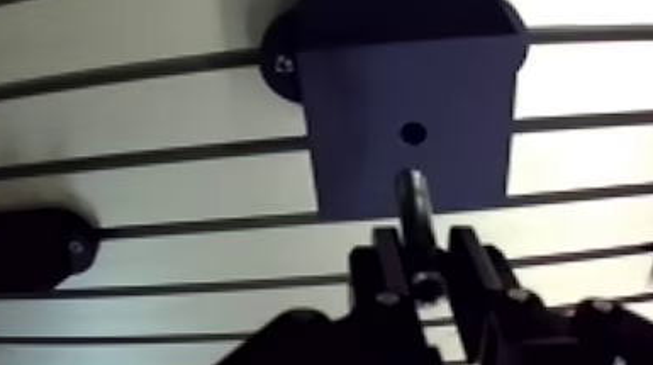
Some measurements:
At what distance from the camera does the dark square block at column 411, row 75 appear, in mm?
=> 214 millimetres
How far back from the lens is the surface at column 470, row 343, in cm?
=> 15.0 centimetres
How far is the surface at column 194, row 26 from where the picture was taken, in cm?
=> 27.7 centimetres
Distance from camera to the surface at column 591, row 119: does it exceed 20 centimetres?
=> yes
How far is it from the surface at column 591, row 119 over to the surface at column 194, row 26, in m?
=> 0.201 metres
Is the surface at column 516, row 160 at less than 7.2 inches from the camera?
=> no
